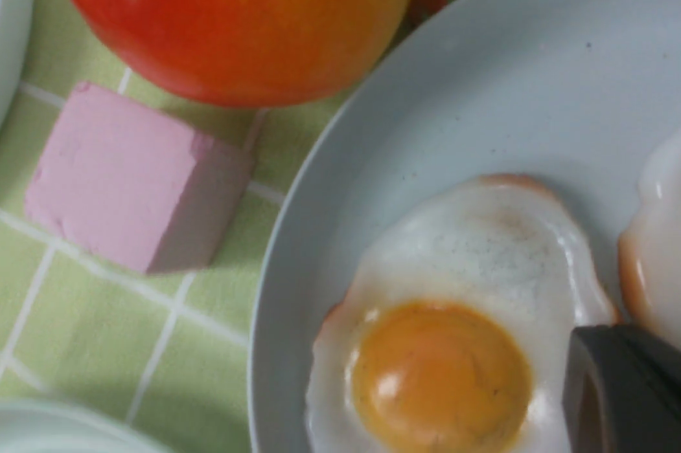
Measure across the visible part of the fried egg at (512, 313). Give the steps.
Actual size ≈ 6.3 cm
Endpoints: (328, 313), (615, 313)
Apparent size = 615 - 328 = 287 px
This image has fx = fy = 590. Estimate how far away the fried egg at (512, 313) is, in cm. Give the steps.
Distance from the camera = focal length × actual size / apparent size = 590 × 6.3 / 287 = 13.0 cm
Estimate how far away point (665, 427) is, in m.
0.083
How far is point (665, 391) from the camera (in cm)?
8.9
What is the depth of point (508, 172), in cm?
13.5
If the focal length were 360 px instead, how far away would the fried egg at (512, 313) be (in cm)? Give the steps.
Distance from the camera = focal length × actual size / apparent size = 360 × 6.3 / 287 = 7.9 cm
